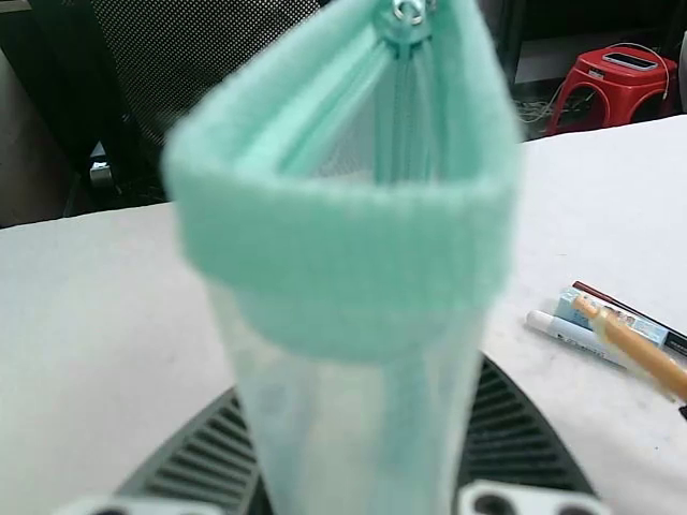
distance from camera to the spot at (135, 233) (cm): 38
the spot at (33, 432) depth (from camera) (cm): 26
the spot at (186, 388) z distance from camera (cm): 27
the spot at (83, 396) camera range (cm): 28
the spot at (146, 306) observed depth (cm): 32
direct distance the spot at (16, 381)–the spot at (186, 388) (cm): 11
